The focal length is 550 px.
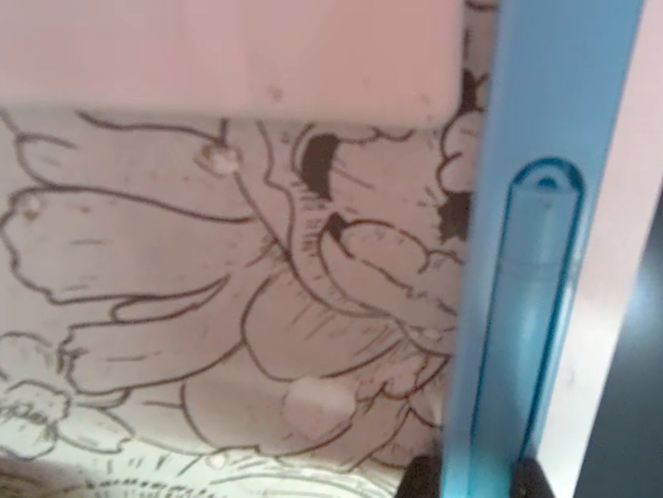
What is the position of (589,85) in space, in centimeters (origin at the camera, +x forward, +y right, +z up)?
(5.9, 3.1, 1.8)

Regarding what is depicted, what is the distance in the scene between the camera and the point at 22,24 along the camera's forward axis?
0.07 metres

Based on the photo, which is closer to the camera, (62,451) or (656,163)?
(656,163)

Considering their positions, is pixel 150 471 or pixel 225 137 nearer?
pixel 225 137

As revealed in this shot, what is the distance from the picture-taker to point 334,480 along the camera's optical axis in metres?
0.10

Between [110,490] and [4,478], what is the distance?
0.62 inches

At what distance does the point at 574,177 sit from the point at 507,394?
3.5 centimetres

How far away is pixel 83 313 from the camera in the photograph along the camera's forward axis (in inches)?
3.53

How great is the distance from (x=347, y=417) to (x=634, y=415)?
0.05m

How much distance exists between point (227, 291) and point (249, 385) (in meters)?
0.02

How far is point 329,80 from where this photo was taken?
0.07m

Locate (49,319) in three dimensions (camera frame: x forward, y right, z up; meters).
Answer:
(0.091, -0.037, -0.008)

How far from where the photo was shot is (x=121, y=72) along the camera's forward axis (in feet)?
0.23

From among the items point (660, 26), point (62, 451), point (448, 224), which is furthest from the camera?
point (62, 451)

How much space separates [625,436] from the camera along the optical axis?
87mm

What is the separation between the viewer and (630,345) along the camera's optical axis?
0.08 meters

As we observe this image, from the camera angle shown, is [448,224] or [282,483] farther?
[282,483]

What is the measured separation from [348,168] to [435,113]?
14 mm

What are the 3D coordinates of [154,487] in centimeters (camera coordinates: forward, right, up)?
(10.8, -2.7, -3.6)

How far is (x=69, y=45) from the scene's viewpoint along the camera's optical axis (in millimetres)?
69

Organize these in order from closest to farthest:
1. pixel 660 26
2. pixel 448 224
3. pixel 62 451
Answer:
pixel 660 26 < pixel 448 224 < pixel 62 451

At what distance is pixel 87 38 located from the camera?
0.07 metres
